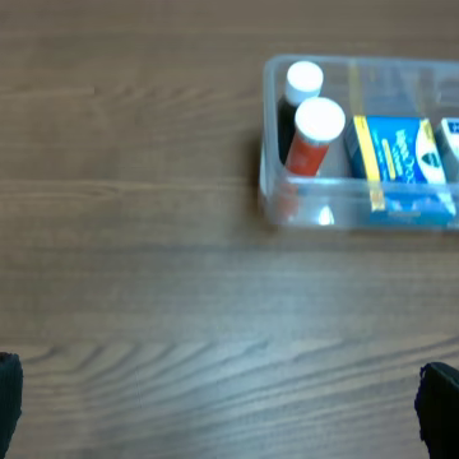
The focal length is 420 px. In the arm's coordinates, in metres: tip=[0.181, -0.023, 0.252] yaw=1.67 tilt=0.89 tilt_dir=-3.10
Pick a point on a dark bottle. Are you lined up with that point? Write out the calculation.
Dark bottle: pixel (306, 77)
Spot straight below the gripper: (193, 406)
Error right in the picture ≈ 0.082 m
Error up in the picture ≈ 0.242 m
Picture right, in the arm's axes = (cos(yaw), sin(yaw)) = (cos(1.67), sin(1.67)) = (-0.099, 0.995)
Picture up, in the arm's axes = (-sin(yaw), cos(yaw)) = (-0.995, -0.099)
Move = error right × picture right + error up × picture up = 0.082 × (-0.099, 0.995) + 0.242 × (-0.995, -0.099) = (-0.249, 0.058) m
Target = tip + move = (0.181, -0.023) + (-0.249, 0.058) = (-0.068, 0.035) m
Length of the move = √((-0.249)² + 0.058²) = 0.256 m
Lined up (within 0.02 m)? 0.256 ≥ 0.02, so no
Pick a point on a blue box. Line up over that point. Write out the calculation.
Blue box: pixel (388, 142)
Spot straight below the gripper: (193, 406)
Error right in the picture ≈ 0.186 m
Error up in the picture ≈ 0.242 m
Picture right, in the arm's axes = (cos(yaw), sin(yaw)) = (cos(1.67), sin(1.67)) = (-0.099, 0.995)
Picture up, in the arm's axes = (-sin(yaw), cos(yaw)) = (-0.995, -0.099)
Move = error right × picture right + error up × picture up = 0.186 × (-0.099, 0.995) + 0.242 × (-0.995, -0.099) = (-0.259, 0.161) m
Target = tip + move = (0.181, -0.023) + (-0.259, 0.161) = (-0.078, 0.138) m
Length of the move = √((-0.259)² + 0.161²) = 0.305 m
Lined up to begin with (within 0.02 m)? 0.305 ≥ 0.02, so no
